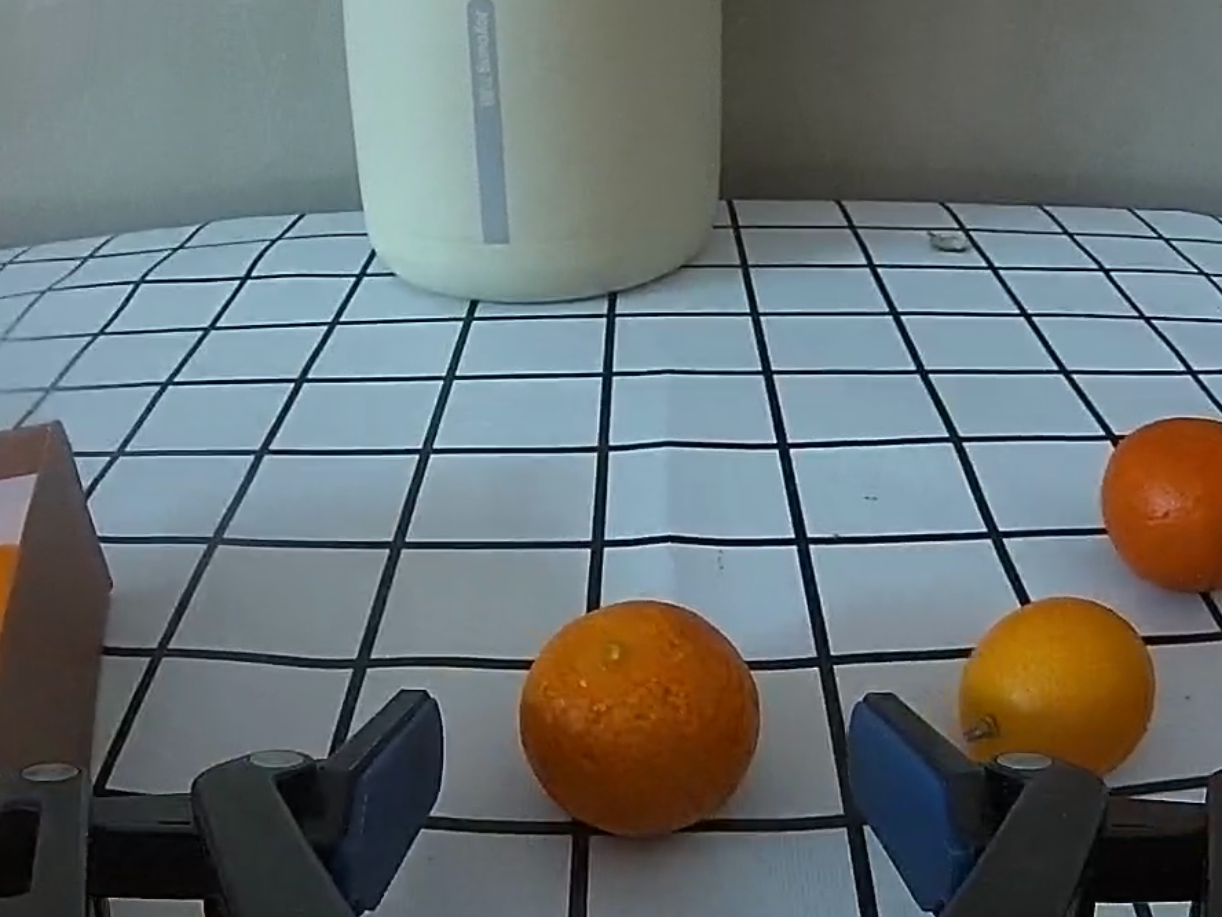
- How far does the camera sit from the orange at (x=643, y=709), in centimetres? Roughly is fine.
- roughly 16 centimetres
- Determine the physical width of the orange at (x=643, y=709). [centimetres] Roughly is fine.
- roughly 4 centimetres
